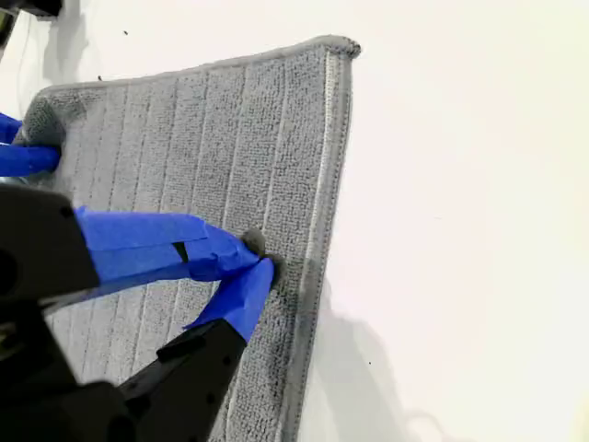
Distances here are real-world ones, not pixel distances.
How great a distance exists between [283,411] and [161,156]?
0.454ft

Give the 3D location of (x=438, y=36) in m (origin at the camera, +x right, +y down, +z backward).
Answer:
(0.046, -0.061, -0.138)

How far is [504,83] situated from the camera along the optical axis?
125mm

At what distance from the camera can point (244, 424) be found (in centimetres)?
17.6

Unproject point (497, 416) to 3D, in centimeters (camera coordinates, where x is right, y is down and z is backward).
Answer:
(5.6, 5.5, -11.8)

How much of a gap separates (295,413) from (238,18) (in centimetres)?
17.5

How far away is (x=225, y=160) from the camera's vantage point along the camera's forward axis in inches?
7.44

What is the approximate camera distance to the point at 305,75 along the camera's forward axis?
6.55 inches

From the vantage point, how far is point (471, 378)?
12.4 centimetres

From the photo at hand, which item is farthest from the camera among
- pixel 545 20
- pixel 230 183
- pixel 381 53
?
pixel 230 183

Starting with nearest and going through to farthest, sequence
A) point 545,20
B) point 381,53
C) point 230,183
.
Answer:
point 545,20, point 381,53, point 230,183

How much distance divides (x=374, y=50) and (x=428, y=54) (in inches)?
0.82

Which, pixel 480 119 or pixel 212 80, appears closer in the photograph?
pixel 480 119

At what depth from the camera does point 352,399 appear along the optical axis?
14.9 centimetres

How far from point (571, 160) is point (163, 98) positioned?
189mm

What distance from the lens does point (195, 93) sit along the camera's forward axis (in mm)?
206

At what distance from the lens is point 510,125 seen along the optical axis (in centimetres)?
12.4

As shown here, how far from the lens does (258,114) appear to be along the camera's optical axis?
18.0 centimetres

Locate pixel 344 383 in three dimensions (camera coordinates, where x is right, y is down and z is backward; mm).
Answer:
(17, 59, -152)

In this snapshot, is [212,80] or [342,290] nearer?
[342,290]

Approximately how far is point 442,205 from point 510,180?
0.022 metres

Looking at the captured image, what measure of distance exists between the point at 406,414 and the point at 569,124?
99 millimetres
